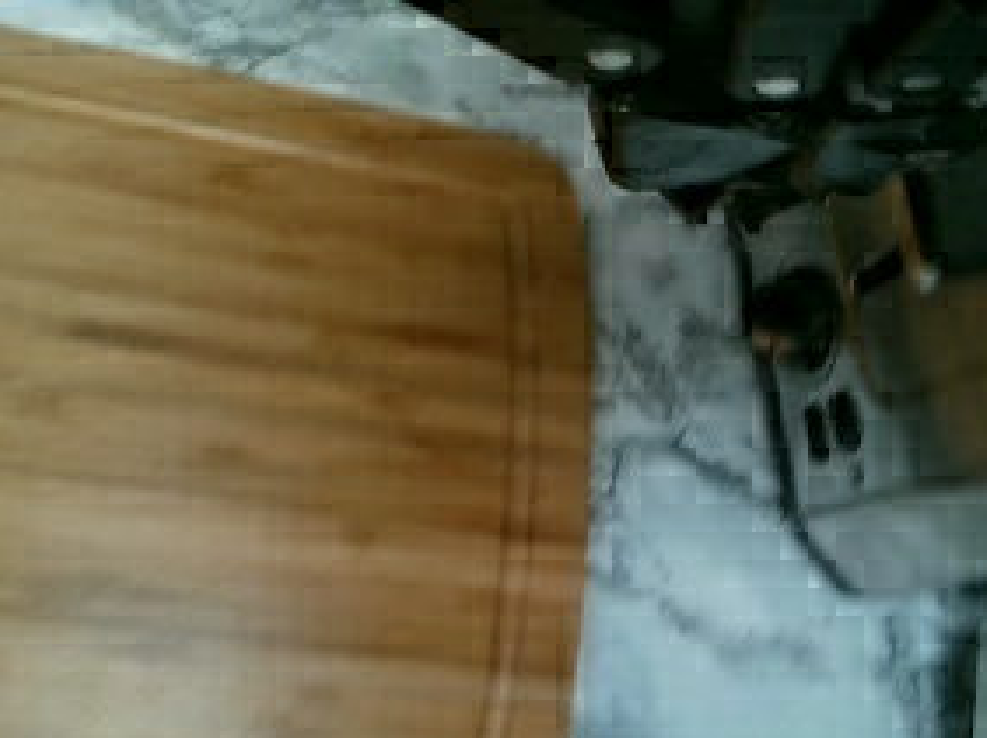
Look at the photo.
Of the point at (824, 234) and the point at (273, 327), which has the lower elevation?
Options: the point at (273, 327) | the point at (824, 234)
the point at (273, 327)

